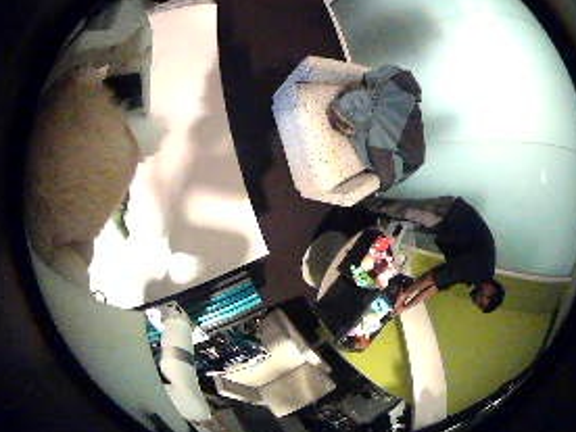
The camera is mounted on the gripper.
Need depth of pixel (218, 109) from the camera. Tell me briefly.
The estimated depth of pixel (218, 109) from the camera is 30 centimetres.
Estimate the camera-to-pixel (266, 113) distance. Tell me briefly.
The depth of pixel (266, 113) is 104 centimetres.
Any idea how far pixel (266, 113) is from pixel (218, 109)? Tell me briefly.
In the real scene, pixel (266, 113) and pixel (218, 109) are separated by 92 centimetres, point to point.
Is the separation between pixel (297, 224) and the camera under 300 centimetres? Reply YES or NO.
YES
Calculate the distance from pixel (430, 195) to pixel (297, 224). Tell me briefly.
A straight line from pixel (430, 195) to pixel (297, 224) would be 143 centimetres long.
